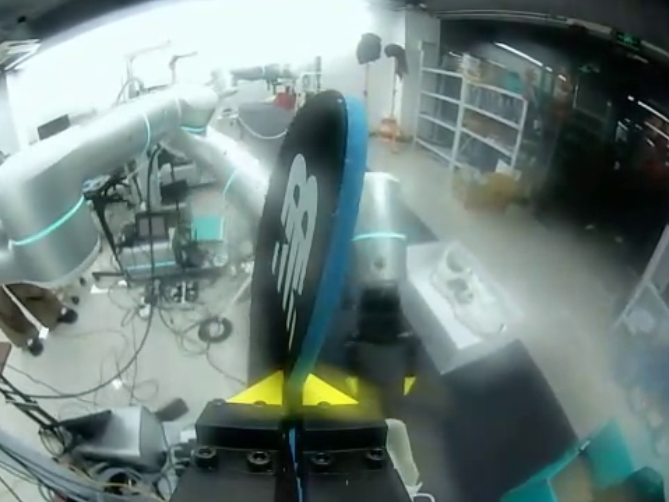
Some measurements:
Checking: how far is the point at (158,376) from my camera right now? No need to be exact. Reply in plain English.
The point at (158,376) appears at a camera distance of 126cm.

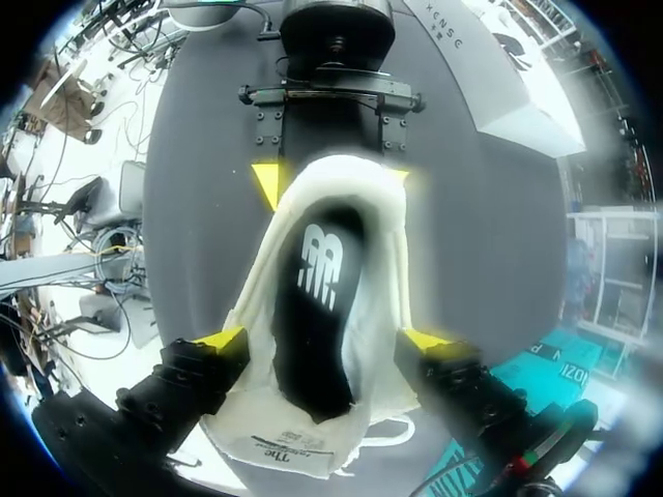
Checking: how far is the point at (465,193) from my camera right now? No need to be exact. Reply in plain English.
The point at (465,193) appears at a camera distance of 20cm.

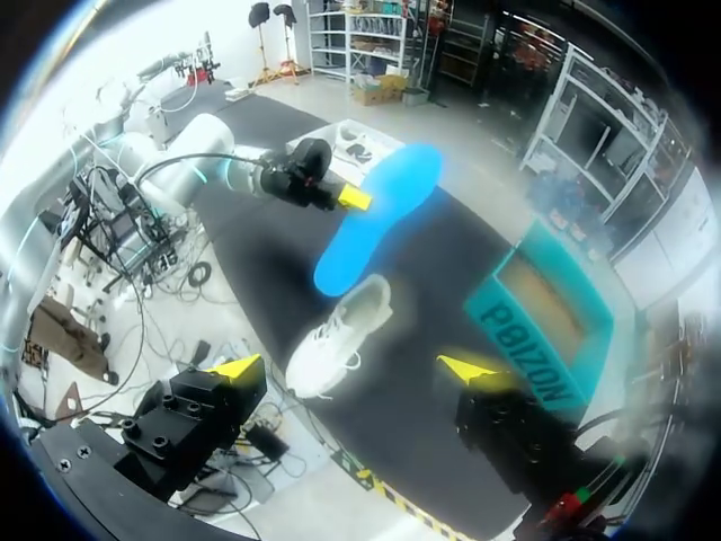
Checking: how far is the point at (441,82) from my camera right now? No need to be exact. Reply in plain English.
The point at (441,82) appears at a camera distance of 337cm.

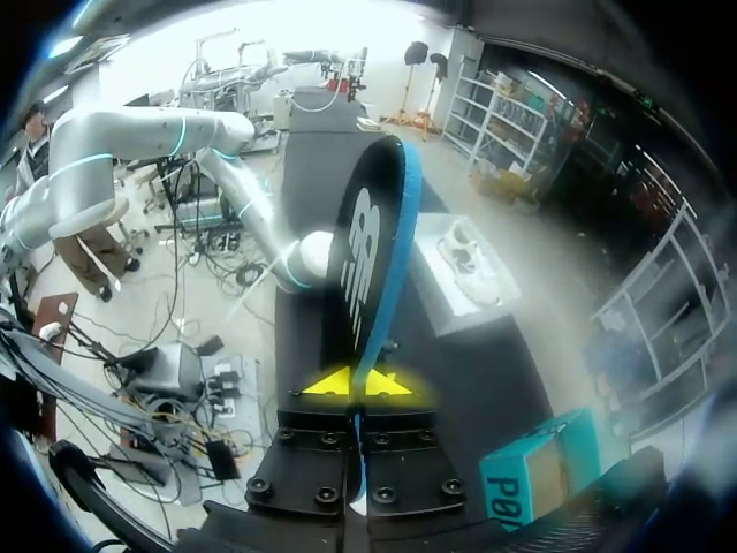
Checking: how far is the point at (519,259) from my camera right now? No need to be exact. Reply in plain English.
The point at (519,259) appears at a camera distance of 221cm.

